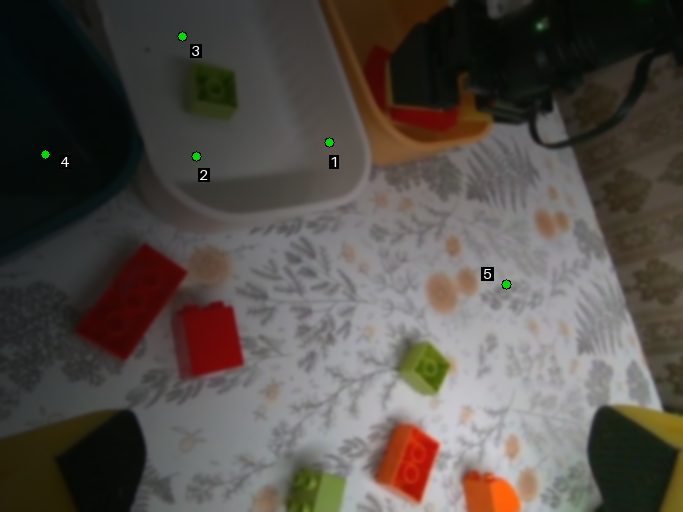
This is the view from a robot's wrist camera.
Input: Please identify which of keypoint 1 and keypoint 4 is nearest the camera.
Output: keypoint 4
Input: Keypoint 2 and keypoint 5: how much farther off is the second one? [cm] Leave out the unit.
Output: 15.7
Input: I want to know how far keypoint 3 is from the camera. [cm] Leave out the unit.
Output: 35.7
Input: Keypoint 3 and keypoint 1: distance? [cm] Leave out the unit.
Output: 13.8
